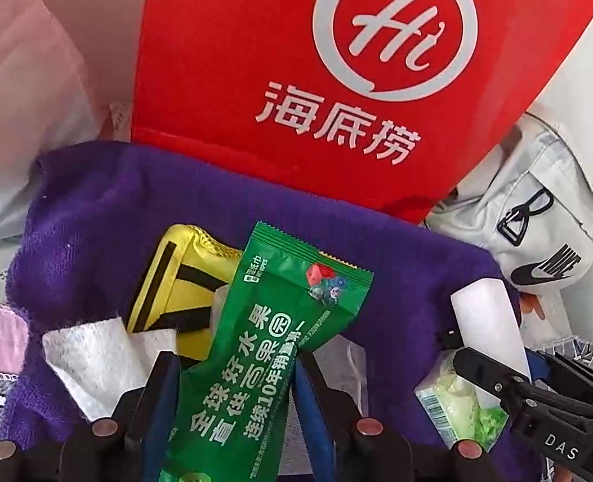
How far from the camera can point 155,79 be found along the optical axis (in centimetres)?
15.2

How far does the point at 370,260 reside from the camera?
251mm

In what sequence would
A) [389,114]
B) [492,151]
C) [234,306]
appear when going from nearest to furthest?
[234,306] < [389,114] < [492,151]

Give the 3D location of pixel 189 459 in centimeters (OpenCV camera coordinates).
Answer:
(-3.1, 6.9, 9.0)

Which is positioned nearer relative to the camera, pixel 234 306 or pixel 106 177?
pixel 234 306

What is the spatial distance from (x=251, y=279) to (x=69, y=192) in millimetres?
106

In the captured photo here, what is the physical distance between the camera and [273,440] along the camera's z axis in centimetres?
10.3

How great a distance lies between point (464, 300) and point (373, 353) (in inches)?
2.81

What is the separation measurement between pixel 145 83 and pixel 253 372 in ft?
0.48

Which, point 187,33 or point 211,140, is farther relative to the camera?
point 211,140

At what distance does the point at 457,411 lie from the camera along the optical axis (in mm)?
197

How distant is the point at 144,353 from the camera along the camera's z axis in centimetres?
11.2

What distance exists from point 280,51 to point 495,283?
0.19 metres

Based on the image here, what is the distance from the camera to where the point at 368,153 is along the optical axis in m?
0.20

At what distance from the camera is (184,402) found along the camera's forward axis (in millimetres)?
104

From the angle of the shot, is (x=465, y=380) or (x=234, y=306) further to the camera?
(x=465, y=380)

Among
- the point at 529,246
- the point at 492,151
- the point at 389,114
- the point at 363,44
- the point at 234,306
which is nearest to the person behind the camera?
the point at 234,306

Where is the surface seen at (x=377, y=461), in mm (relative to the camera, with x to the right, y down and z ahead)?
(20, 46, 63)

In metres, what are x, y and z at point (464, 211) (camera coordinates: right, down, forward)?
(0.158, -0.030, 0.297)

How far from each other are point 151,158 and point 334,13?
125 mm

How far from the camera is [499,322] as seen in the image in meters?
0.19

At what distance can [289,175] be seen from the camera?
8.45 inches
